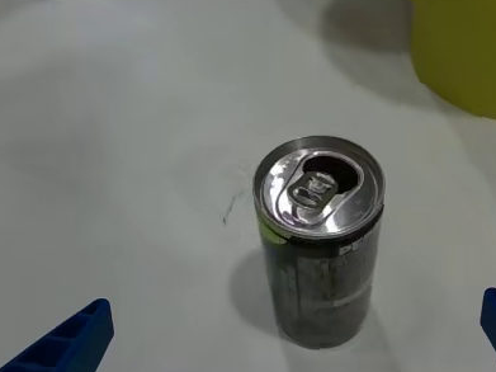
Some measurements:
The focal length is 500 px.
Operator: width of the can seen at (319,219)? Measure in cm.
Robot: 4.6 centimetres
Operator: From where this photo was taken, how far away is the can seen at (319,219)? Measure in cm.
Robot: 18.7 centimetres
